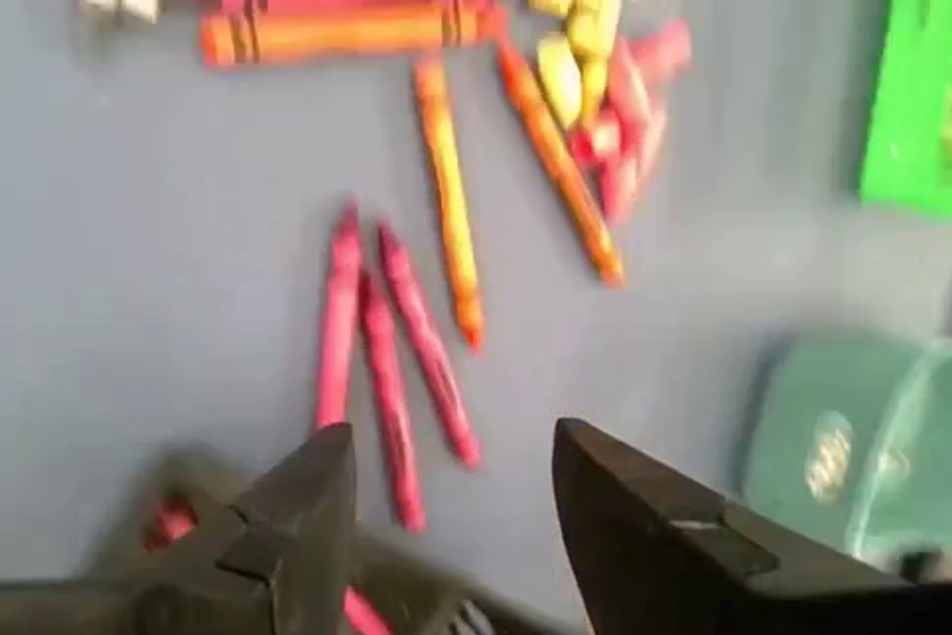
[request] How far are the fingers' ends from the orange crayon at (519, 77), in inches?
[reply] The fingertips are 5.5 inches from the orange crayon at (519, 77).
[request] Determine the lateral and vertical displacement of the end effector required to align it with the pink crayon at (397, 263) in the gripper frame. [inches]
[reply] Adjust 0.4 inches to the left and 0.5 inches up.
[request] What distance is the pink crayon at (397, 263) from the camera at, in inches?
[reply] Its depth is about 7.7 inches.
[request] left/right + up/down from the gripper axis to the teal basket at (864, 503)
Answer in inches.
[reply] The sideways and vertical offset from the gripper's axis to the teal basket at (864, 503) is 6.7 inches to the right and 3.3 inches down.
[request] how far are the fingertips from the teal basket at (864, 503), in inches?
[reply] The teal basket is 8.7 inches away.
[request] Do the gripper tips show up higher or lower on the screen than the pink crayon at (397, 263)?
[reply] The gripper tips are lower in the picture.
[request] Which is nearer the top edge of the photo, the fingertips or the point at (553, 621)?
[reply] The fingertips are closer to the top edge than the point at (553, 621).
